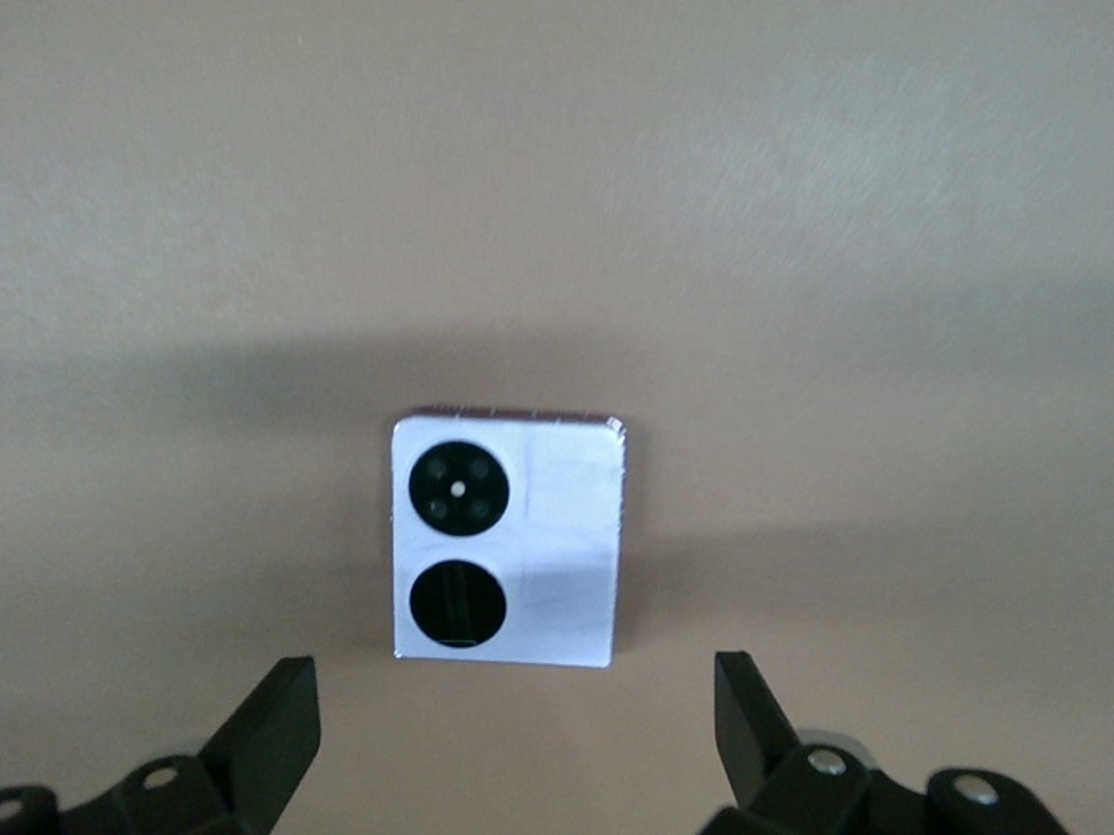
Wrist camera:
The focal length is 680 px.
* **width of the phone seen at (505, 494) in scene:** 2.9 inches
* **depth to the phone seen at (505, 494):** 8.3 inches
